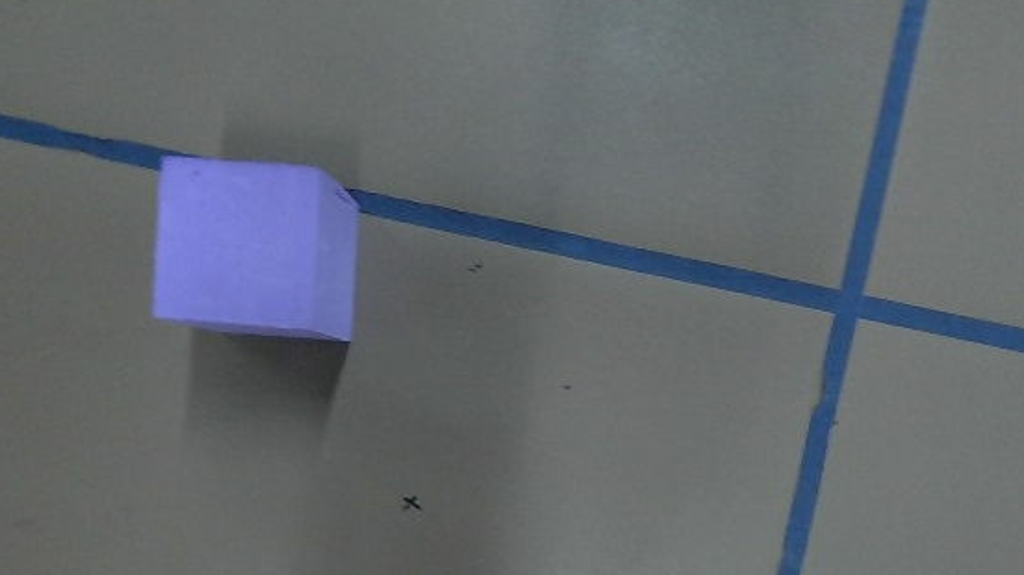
**What width must the gripper clear to close on the purple block? Report lengths in centimetres. A rough figure will do.**
8

